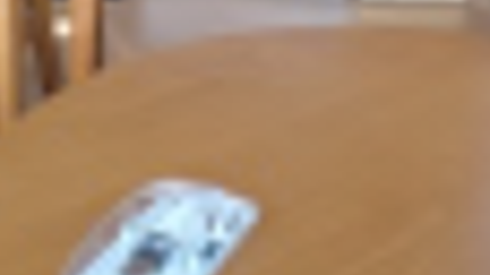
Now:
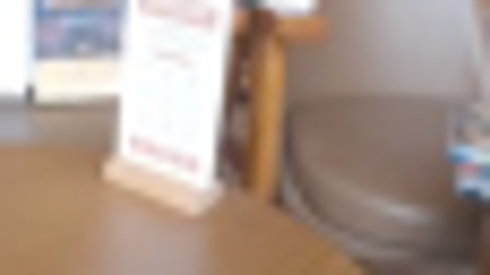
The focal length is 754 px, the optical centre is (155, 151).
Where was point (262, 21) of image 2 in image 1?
out of view
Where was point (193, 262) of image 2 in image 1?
out of view
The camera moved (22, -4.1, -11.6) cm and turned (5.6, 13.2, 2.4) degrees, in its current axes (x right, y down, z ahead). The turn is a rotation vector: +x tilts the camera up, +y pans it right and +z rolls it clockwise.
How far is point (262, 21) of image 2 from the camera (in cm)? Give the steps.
Same point in image 1: out of view, so can't triangulate
Estimated depth ≈ 96.7 cm
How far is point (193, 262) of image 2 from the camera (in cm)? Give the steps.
Same point in image 1: out of view, so can't triangulate
Estimated depth ≈ 60.7 cm
